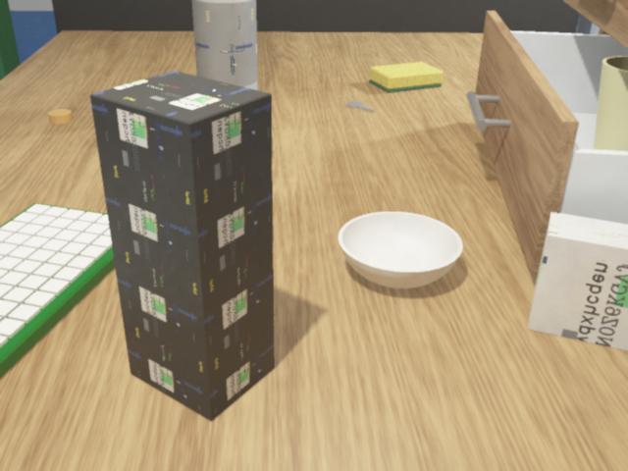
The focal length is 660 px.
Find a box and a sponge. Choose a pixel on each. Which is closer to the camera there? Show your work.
Box: at (191, 233), depth ≈ 36.2 cm
Sponge: at (405, 77), depth ≈ 106.7 cm
Compare the depths: 36.2 < 106.7
Closer to the camera: box
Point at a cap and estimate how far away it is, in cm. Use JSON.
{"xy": [60, 116], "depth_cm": 90.6}
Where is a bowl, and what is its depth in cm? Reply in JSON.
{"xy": [399, 248], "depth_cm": 61.3}
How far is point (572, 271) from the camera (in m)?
0.484
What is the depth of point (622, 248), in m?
0.464
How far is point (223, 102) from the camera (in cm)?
35.9
